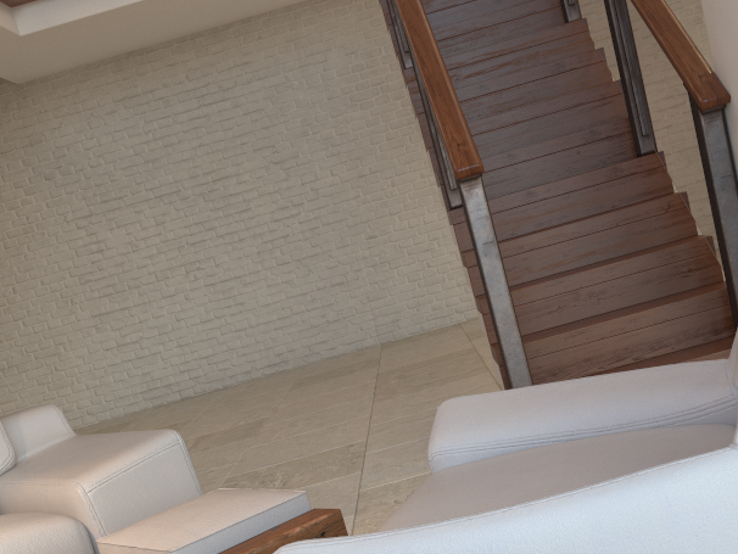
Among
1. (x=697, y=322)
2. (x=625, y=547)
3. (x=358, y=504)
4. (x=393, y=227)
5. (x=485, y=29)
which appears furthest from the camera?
(x=393, y=227)

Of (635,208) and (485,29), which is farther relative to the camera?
(485,29)

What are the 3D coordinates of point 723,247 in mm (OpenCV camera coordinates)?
(1316, -109, 3970)

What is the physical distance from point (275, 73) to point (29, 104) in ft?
6.77

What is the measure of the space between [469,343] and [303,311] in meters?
2.21

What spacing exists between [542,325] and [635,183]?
2.96ft

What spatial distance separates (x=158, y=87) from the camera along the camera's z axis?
9432 mm

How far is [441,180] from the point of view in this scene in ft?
16.9

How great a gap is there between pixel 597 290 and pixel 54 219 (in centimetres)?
627

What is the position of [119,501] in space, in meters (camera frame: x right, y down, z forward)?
(-0.70, 0.62, 2.96)

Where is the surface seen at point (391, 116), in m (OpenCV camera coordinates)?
(0.20, -1.32, 9.38)

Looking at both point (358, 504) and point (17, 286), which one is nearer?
point (358, 504)

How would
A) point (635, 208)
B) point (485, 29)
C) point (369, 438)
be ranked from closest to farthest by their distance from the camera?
point (635, 208) → point (369, 438) → point (485, 29)

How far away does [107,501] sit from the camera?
2.94 metres

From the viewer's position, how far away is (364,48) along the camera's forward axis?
369 inches

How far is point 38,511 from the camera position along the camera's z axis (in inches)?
125

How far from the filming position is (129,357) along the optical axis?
31.3ft

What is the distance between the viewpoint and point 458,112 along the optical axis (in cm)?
414

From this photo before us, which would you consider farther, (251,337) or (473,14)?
(251,337)

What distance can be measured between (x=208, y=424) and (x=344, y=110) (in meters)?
3.30

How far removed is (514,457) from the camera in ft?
6.63

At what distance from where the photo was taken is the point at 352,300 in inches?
372

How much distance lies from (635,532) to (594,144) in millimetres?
4015
